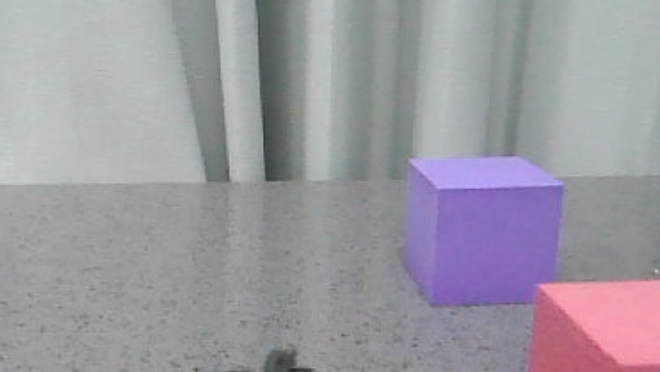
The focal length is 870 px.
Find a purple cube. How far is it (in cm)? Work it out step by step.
Pixel: (486, 216)
Endpoints: (406, 230), (559, 230)
Apparent span = 559 - 406 = 153 px
Physical span ≈ 7.8 cm
Depth = focal length * physical span / apparent span = 870 * 7.8 / 153 = 44.4 cm
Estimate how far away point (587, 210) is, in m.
0.58
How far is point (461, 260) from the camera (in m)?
0.42
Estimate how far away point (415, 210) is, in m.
0.46
